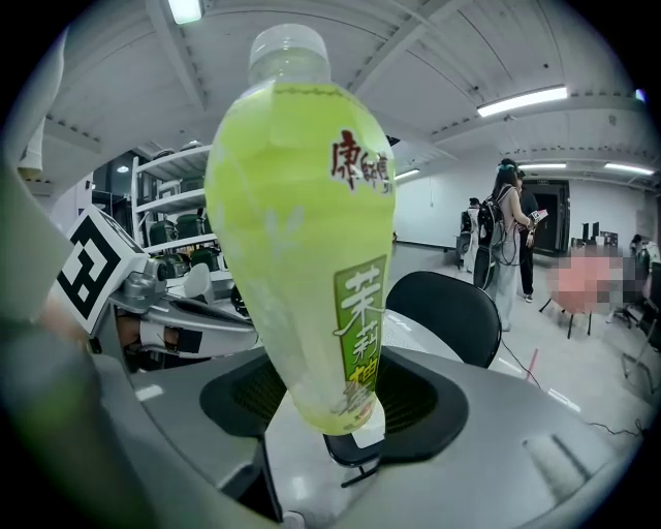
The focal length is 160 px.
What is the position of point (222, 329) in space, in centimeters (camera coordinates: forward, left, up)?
(11.0, 9.0, -5.0)

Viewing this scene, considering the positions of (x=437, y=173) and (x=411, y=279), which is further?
(x=437, y=173)

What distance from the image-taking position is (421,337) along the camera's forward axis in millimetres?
459

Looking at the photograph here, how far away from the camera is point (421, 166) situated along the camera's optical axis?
3795mm

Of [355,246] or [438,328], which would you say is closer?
[355,246]

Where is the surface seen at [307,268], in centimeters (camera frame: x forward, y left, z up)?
(4.3, 0.7, 0.0)

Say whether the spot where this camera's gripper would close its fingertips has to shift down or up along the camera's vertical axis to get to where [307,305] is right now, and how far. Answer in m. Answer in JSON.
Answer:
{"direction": "up", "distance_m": 0.042}

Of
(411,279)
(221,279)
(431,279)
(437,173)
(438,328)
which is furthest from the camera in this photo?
(437,173)

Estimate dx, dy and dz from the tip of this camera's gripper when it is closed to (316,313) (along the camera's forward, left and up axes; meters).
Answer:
(-0.061, -0.003, 0.040)

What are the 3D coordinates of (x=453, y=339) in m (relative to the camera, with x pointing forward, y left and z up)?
(0.350, -0.344, -0.197)

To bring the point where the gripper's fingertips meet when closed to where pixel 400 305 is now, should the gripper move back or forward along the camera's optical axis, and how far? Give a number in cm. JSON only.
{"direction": "forward", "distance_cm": 46.3}

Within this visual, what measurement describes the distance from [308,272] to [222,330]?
0.118 metres

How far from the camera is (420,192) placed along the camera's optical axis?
408.4cm

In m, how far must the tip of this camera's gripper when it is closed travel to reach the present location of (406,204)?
5.675

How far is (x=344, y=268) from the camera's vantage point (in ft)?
0.146

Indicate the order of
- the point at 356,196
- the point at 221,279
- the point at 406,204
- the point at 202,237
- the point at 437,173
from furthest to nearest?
the point at 406,204
the point at 437,173
the point at 221,279
the point at 202,237
the point at 356,196

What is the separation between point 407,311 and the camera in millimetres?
536

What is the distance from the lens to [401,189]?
4.731 m

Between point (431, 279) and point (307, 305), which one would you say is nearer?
point (307, 305)

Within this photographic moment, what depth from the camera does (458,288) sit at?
0.386 m

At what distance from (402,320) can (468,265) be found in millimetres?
3288

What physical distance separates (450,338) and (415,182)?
5298 millimetres

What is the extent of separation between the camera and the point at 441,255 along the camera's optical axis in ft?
10.534

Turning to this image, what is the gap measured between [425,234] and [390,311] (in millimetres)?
4643

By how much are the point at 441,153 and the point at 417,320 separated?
426.6 cm

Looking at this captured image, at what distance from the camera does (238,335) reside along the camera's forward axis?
0.407 ft

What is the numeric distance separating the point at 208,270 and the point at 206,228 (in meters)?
0.523
